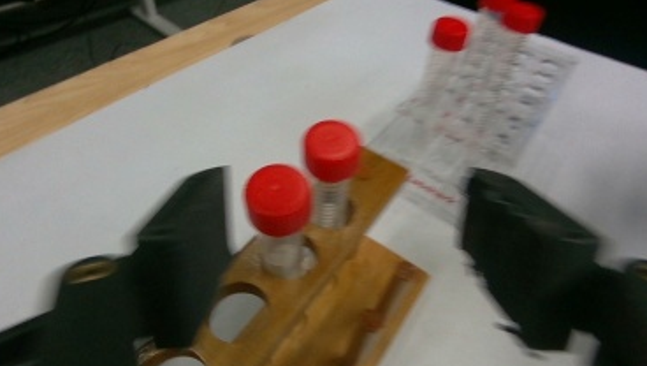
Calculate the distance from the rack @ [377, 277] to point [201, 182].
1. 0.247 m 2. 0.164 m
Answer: 2
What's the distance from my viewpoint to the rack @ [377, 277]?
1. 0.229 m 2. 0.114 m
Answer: 1
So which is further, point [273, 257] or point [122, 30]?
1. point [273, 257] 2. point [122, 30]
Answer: 2
